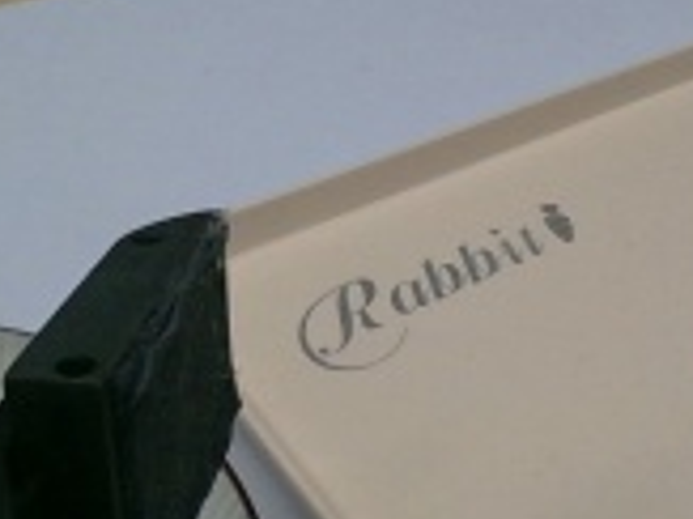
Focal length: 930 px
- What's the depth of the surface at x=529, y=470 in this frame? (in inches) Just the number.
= 8.3
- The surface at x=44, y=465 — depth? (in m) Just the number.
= 0.076
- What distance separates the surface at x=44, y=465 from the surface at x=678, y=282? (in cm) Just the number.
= 22.2
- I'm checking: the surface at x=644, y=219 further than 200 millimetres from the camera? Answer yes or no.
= Yes.
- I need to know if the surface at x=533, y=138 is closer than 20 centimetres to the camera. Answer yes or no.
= No.
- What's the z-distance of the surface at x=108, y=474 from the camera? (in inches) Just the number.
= 2.9
